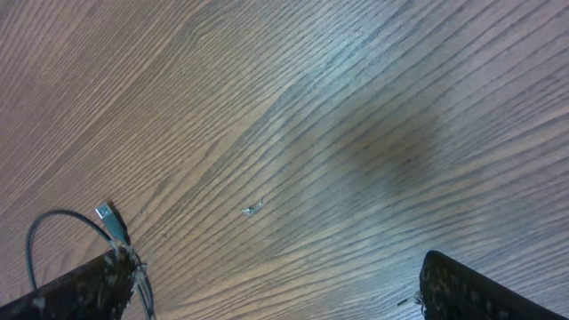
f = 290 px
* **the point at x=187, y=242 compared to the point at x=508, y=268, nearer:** the point at x=508, y=268
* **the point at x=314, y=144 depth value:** 0.244 metres
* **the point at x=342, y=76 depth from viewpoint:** 0.228 metres
